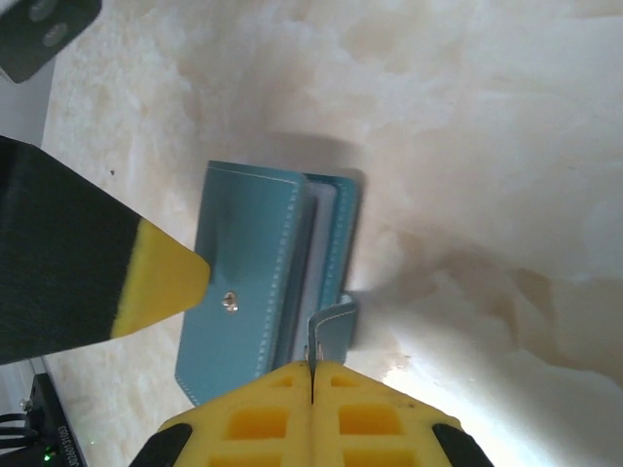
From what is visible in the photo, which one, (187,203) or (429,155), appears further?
(187,203)

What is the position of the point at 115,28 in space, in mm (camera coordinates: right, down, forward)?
(-155, -165, 299)

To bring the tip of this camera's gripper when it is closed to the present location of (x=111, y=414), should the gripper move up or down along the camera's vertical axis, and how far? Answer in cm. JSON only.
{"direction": "down", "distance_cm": 9.3}

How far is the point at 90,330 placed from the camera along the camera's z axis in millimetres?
105

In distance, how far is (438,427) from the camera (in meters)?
0.062

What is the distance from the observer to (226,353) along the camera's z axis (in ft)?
0.477

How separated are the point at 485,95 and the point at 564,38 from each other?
0.022 meters

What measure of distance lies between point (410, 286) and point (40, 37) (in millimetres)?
143

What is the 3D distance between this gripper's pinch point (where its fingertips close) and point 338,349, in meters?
0.039

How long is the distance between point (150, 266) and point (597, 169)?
0.399ft

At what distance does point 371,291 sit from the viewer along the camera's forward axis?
0.132m

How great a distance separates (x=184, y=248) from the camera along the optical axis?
0.126 m

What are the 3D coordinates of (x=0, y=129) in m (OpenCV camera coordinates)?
(-0.368, -0.127, 0.448)

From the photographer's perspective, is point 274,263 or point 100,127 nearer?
point 274,263

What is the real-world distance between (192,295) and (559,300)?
112 millimetres

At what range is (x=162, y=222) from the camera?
0.234 m

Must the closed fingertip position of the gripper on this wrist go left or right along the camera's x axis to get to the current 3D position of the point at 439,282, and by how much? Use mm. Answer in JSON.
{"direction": "right", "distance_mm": 38}

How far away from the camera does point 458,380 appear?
0.365ft

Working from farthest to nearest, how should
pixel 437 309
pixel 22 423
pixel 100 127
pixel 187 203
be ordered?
pixel 22 423 > pixel 100 127 > pixel 187 203 > pixel 437 309

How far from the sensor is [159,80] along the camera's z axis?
0.245 meters

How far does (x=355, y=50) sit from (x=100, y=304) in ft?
0.396

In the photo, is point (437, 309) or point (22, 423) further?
point (22, 423)

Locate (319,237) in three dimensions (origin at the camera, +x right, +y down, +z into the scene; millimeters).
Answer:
(3, 0, 134)

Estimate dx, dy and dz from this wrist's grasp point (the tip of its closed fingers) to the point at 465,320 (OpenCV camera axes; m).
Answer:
(0.044, -0.011, 0.017)

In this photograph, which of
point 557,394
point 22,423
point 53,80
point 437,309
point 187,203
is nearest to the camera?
point 557,394

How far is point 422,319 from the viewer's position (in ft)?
0.392

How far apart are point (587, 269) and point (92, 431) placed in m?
0.345
